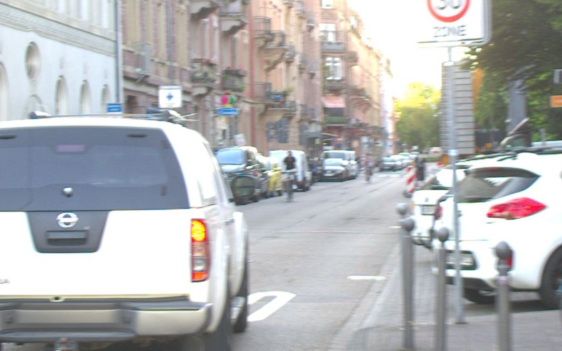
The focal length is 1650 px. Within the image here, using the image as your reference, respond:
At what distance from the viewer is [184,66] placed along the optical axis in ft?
205

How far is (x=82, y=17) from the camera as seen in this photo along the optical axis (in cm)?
4588

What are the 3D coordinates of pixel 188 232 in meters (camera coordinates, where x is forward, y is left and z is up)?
(9.69, 0.54, -0.33)

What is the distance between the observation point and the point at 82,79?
1806 inches

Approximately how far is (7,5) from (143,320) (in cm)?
2985

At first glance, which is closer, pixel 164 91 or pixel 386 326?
pixel 386 326

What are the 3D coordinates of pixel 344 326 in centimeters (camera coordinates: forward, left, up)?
(1491, -57, -136)

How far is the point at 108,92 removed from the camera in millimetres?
49326

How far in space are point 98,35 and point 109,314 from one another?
38872 mm

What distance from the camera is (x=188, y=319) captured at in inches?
378

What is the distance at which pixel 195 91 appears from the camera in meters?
59.7

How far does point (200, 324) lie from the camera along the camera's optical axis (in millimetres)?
9618

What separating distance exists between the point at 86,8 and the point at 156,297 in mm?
37699

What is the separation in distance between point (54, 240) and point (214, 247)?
0.95 metres

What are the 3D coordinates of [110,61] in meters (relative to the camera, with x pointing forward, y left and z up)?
(49.53, 5.15, 3.43)

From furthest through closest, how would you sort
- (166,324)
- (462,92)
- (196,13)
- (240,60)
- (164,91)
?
(240,60)
(462,92)
(196,13)
(164,91)
(166,324)

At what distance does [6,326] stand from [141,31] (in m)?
45.4

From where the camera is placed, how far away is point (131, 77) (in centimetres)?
5246

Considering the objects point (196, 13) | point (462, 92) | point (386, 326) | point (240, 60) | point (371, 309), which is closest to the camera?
point (386, 326)

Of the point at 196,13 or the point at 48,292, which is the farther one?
the point at 196,13

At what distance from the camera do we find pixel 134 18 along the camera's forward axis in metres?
52.7

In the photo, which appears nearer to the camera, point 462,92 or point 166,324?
point 166,324

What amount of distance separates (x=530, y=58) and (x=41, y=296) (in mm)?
43121
